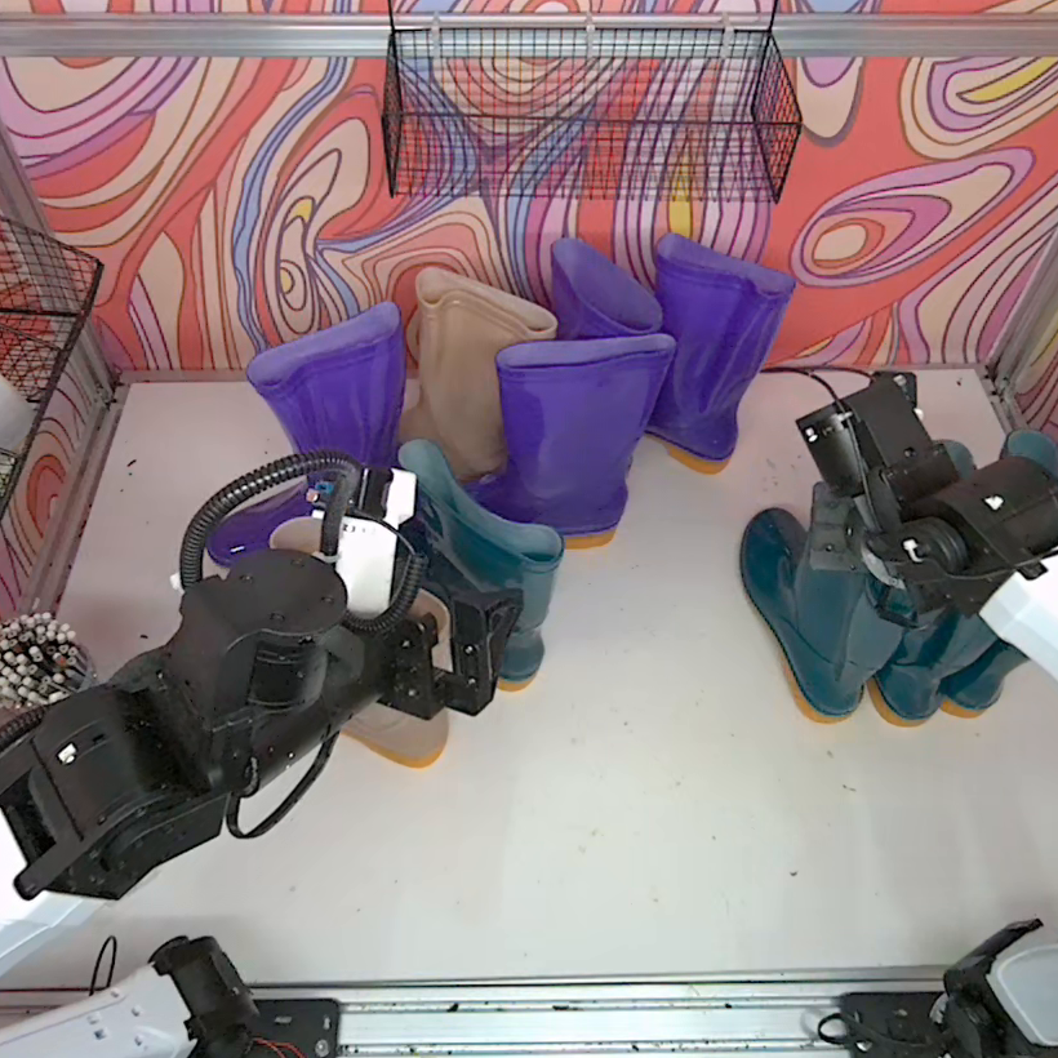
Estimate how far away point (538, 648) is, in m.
0.910
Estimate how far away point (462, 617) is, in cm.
53.8
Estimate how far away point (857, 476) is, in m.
0.585
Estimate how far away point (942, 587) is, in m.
0.518
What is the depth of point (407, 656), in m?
0.533
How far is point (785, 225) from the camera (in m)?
1.114
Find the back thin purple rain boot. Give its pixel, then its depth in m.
(598, 297), 0.988 m
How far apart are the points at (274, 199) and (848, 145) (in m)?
0.639
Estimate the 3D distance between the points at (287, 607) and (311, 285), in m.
0.796
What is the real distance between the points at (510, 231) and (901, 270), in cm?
47.8
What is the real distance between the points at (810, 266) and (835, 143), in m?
0.167
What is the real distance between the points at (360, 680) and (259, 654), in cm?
15.3
